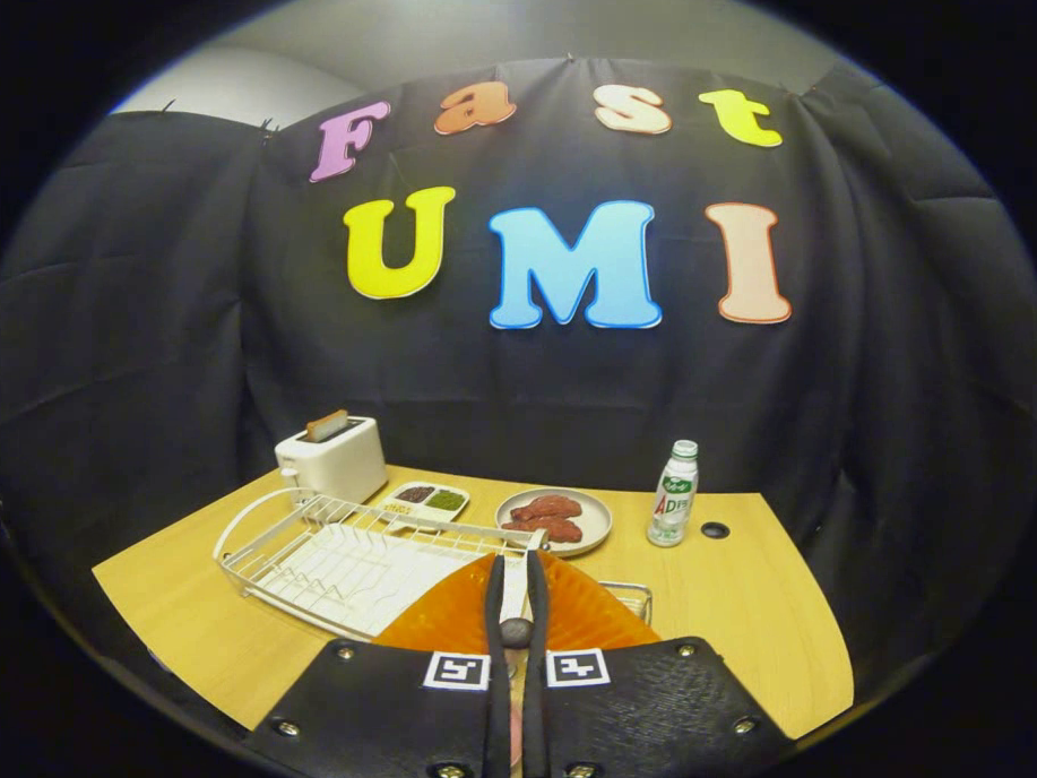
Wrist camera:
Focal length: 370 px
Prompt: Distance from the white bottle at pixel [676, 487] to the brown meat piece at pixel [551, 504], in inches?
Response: 9.7

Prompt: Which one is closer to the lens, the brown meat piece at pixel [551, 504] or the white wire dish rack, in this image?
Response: white wire dish rack

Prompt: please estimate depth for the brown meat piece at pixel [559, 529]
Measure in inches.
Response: 22.8

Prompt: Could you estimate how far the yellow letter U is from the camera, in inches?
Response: 30.7

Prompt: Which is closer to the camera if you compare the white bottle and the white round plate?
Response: white bottle

